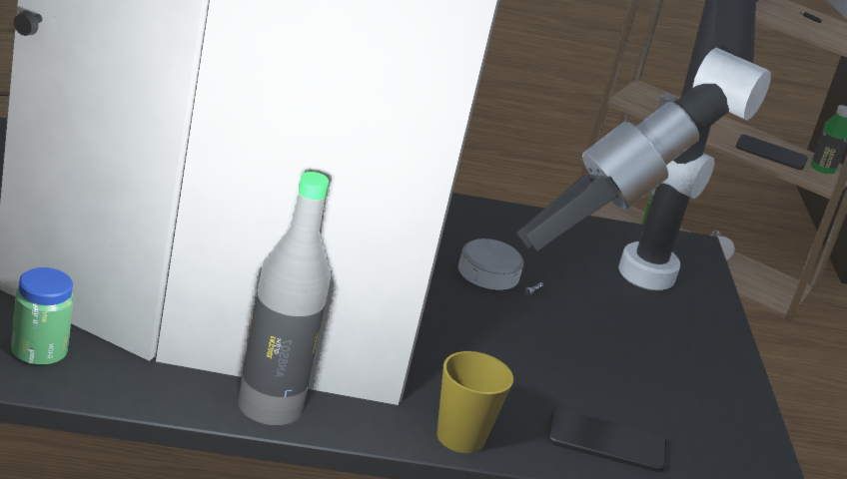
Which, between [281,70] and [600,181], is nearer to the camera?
[281,70]

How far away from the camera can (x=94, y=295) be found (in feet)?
6.27

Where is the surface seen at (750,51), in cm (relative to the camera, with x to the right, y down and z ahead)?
(38.2, -22.0, 191.9)

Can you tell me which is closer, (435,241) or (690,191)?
(435,241)

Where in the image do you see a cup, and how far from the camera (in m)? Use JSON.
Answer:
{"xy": [470, 399], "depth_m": 1.838}

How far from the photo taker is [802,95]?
4.78 m

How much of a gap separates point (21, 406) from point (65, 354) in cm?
9.9

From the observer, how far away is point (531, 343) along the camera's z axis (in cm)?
211.6

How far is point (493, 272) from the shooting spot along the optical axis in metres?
2.19

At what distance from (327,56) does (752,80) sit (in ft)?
1.64

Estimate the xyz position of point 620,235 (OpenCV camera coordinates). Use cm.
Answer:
(29.0, -0.7, 241.8)

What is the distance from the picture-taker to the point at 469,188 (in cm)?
386.6

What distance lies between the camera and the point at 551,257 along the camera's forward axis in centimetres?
231.8

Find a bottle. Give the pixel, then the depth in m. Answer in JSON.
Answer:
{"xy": [288, 314], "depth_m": 1.784}

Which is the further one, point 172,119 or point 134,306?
point 134,306

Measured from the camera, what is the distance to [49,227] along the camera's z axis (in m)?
1.90

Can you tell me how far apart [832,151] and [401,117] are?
201.7cm

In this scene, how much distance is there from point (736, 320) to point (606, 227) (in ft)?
0.86

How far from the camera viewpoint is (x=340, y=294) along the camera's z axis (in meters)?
1.87
